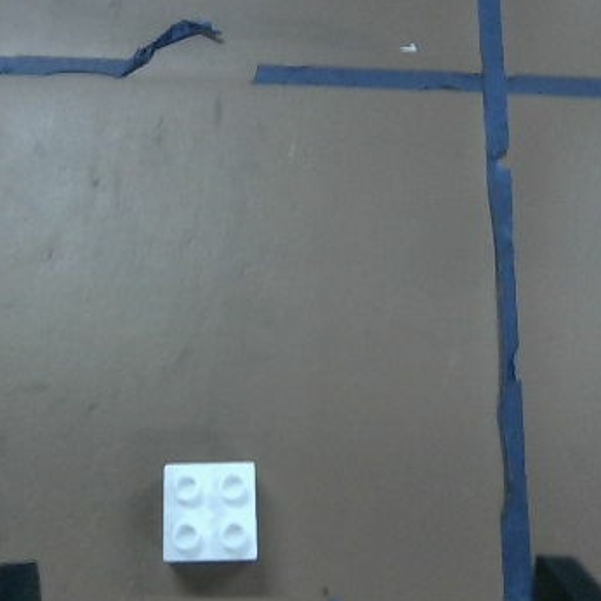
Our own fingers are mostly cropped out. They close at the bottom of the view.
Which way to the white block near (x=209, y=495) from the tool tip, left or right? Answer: left
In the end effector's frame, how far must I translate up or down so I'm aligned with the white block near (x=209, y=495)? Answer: down: 25 millimeters
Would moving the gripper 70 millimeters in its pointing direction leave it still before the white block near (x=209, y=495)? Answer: yes
